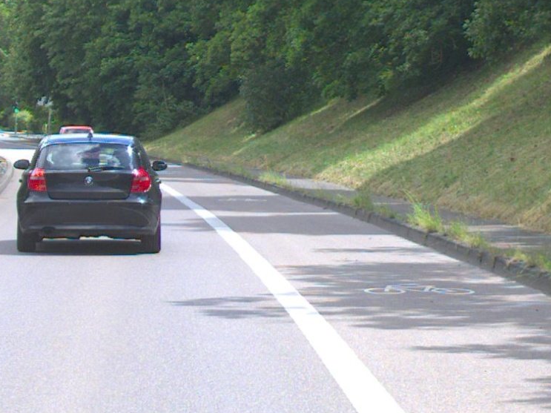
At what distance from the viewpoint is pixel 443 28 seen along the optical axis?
2805 inches

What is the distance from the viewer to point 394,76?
3038 inches

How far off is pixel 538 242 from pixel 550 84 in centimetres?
3057

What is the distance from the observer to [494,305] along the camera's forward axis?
71.9 feet

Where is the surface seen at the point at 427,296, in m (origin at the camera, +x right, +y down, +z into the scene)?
(1.37, 0.81, 22.93)

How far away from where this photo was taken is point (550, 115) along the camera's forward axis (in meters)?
51.3

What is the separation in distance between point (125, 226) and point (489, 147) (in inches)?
868

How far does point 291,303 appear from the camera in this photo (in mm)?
21848

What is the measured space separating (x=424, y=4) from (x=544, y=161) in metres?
32.7

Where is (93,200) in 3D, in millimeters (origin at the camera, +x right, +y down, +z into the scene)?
(-2082, -65, 28939)

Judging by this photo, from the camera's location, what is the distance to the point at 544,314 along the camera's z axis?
20807 millimetres

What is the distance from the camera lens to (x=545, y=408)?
1387 centimetres

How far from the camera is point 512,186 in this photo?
4029 cm

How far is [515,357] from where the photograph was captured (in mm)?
16999

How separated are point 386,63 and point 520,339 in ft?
194

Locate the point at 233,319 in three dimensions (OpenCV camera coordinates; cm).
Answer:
(-33, 89, 2017)

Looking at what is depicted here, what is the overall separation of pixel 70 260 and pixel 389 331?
9758 millimetres
